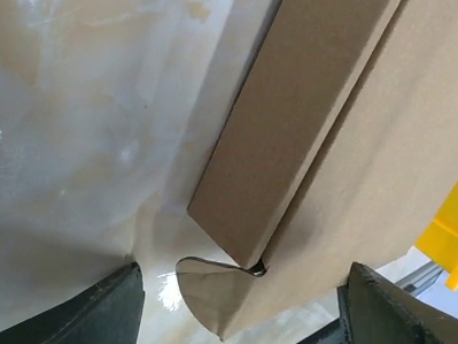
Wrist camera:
Which way should someone move the cardboard at pixel (396,55) so it appears centred left-to-right in the photo, with the camera unchanged?
Options: left | right
Answer: left
Looking at this image, if the gripper moves 6 cm forward, will the fingertips stop short of the cardboard at pixel (396,55)?
Options: Yes | No
Answer: No
